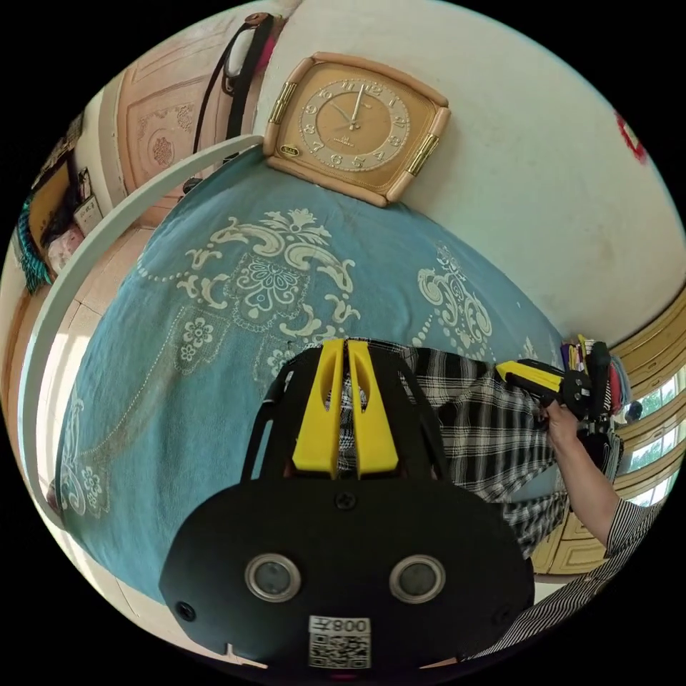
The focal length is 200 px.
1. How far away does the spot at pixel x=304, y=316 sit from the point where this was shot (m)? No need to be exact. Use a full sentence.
The distance from the camera to the spot at pixel x=304, y=316 is 0.31 metres.
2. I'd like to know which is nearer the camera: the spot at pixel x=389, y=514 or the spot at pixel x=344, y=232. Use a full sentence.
Comparing the spot at pixel x=389, y=514 with the spot at pixel x=344, y=232, the nearer to the camera is the spot at pixel x=389, y=514.
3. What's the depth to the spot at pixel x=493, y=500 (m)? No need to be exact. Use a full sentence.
In camera coordinates, the spot at pixel x=493, y=500 has a depth of 0.29 metres.
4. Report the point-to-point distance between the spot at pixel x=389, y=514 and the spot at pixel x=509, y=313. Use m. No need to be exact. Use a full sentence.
The estimated distance from the spot at pixel x=509, y=313 to the spot at pixel x=389, y=514 is 0.82 metres.
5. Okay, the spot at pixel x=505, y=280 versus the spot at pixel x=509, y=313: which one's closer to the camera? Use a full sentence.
Of the spot at pixel x=509, y=313 and the spot at pixel x=505, y=280, the one nearer the lens is the spot at pixel x=509, y=313.
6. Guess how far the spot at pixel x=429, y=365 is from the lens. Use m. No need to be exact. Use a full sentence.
From the lens, the spot at pixel x=429, y=365 is about 0.34 metres away.
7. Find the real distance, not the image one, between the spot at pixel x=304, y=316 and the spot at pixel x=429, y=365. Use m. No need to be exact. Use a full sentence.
Measured in 3D, the distance from the spot at pixel x=304, y=316 to the spot at pixel x=429, y=365 is 0.23 metres.
